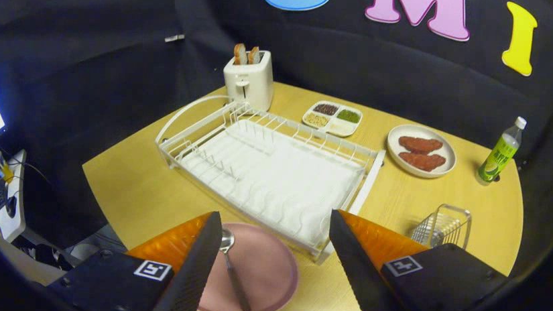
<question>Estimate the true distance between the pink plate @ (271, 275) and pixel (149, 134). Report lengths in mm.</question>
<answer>535 millimetres</answer>
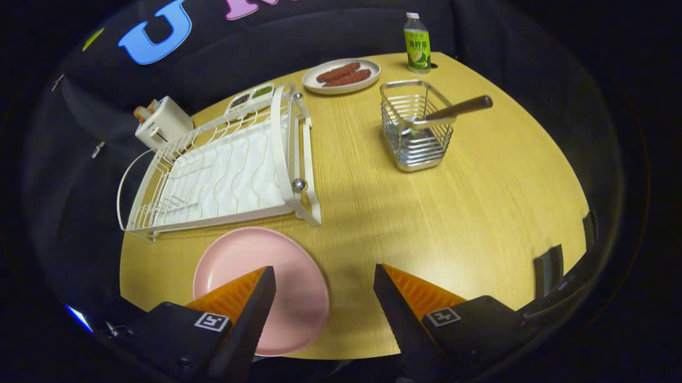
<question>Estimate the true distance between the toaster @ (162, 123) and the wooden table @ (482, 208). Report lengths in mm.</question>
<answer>677 millimetres</answer>
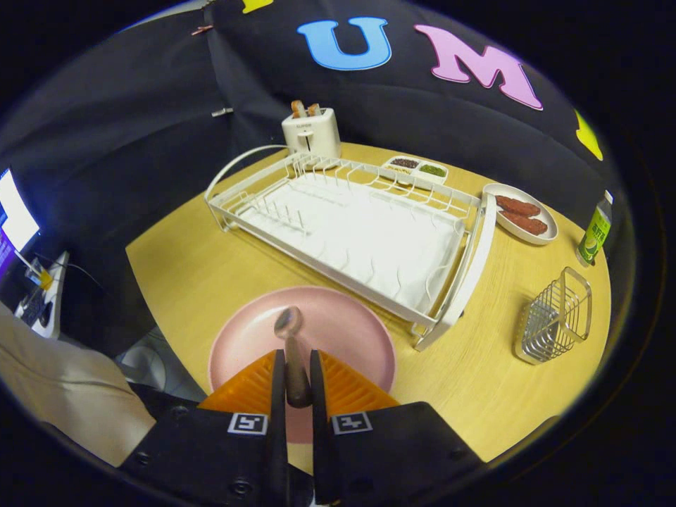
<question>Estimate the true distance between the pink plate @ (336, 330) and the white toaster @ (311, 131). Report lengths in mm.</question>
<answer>456 millimetres</answer>
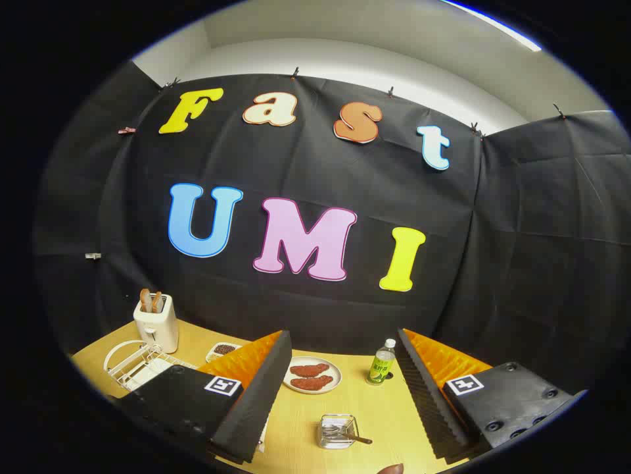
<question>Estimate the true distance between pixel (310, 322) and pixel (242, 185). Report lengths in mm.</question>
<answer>636 millimetres</answer>
